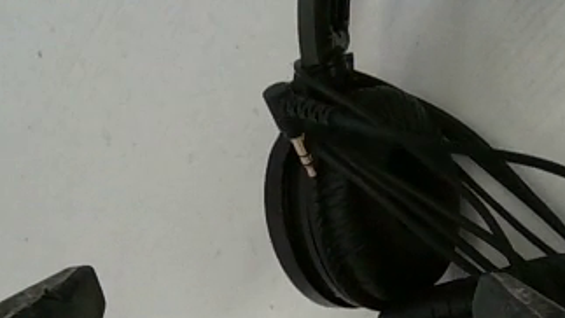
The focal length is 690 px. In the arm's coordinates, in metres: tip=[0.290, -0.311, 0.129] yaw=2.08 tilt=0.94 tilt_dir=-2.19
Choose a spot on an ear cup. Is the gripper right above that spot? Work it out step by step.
Ear cup: at (378, 262)
Where the gripper would land: (402, 253)
Error right in the image ≈ -0.005 m
Error up in the image ≈ -0.003 m
Image right, in the arm's axes = (cos(yaw), sin(yaw)) = (cos(2.08), sin(2.08)) = (-0.487, 0.873)
Image up, in the arm's axes = (-sin(yaw), cos(yaw)) = (-0.873, -0.487)
Move = error right * image right + error up * image up = -0.005 * (-0.487, 0.873) + (-0.003) * (-0.873, -0.487) = (0.005, -0.003) m
Goal = tip + move = (0.290, -0.311) + (0.005, -0.003) = (0.295, -0.314) m
Distance to move = sqrt(0.005^2 + (-0.003)^2) = 0.006 m
Lined up (within 0.02 m)? 0.006 < 0.02, so yes
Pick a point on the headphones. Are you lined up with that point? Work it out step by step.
Headphones: at (378, 203)
Where the gripper would land: (402, 253)
Error right in the image ≈ -0.006 m
Error up in the image ≈ 0.015 m
Image right, in the arm's axes = (cos(yaw), sin(yaw)) = (cos(2.08), sin(2.08)) = (-0.487, 0.873)
Image up, in the arm's axes = (-sin(yaw), cos(yaw)) = (-0.873, -0.487)
Move = error right * image right + error up * image up = -0.006 * (-0.487, 0.873) + 0.015 * (-0.873, -0.487) = (-0.010, -0.013) m
Goal = tip + move = (0.290, -0.311) + (-0.010, -0.013) = (0.280, -0.324) m
Distance to move = sqrt((-0.010)^2 + (-0.013)^2) = 0.016 m
Lined up (within 0.02 m)? 0.016 < 0.02, so yes
